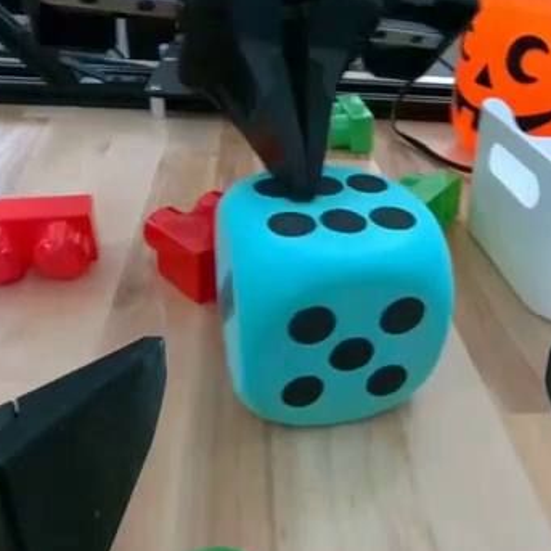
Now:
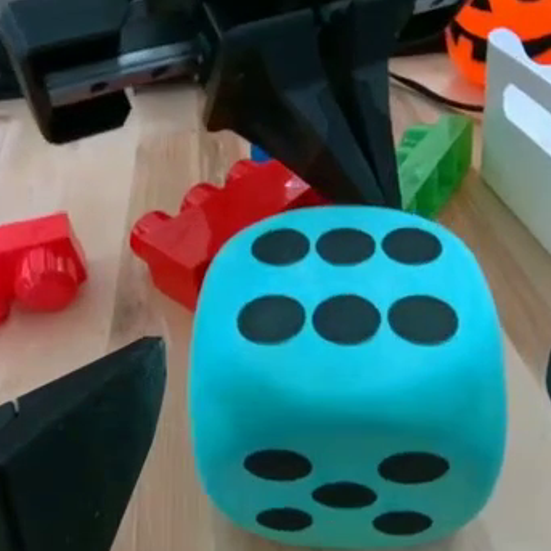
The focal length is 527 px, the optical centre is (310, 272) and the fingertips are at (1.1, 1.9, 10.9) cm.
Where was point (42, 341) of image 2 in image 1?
[50, 303]
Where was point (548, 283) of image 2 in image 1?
[511, 317]
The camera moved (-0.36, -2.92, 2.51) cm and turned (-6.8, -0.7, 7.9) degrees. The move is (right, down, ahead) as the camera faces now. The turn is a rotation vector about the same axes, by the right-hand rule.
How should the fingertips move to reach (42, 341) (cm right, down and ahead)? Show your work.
Same point in image 1: (50, 303)
Lens distortion: small
With the camera's turn undone = (50, 303) rotated by (6.8, 0.7, -7.9) degrees = (61, 275)
Disparity in y = 275 − 341 = -66 px
Pixels from centre = 275 − 272 = 3 px
Depth = (focal length × move down − pixels from centre × move ahead) / disparity = (527 × (-2.92) − 3 × 2.51) / (-66) = (-1538.84 − 7.53) / (-66) = -1546.37 / (-66) = 23.4 cm
Right of the camera ≈ -12.0 cm
Down from the camera ≈ 3.1 cm
From the fingertips = (right, down, depth) − fingertips = (-12.0, 3.1, 23.4) − (1.1, 1.9, 10.9) = (-13.1, 1.2, 12.5) cm
Would the fingertips close on that exact spot? no
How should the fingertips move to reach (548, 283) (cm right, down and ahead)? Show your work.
Same point in image 1: (511, 317)
Lens distortion: small
With the camera's turn undone = (511, 317) rotated by (6.8, 0.7, -7.9) degrees = (518, 226)
Disparity in y = 226 − 283 = -57 px
Pixels from centre = 226 − 272 = -46 px
Depth = (focal length × move down − pixels from centre × move ahead) / disparity = (527 × (-2.92) − (-46) × 2.51) / (-57) = (-1538.84 − (-115.46)) / (-57) = -1423.38 / (-57) = 25.0 cm
Right of the camera = (x − centre x) × depth / focal length = (548 − 310) × 25.0 / 527 = 11.3 cm
Down from the camera = (y − centre y) × depth / focal length = (283 − 272) × 25.0 / 527 = 0.5 cm
From the fingertips = (right, down, depth) − fingertips = (11.3, 0.5, 25.0) − (1.1, 1.9, 10.9) = (10.2, -1.4, 14.1) cm
Would the fingertips close on that exact spot? no
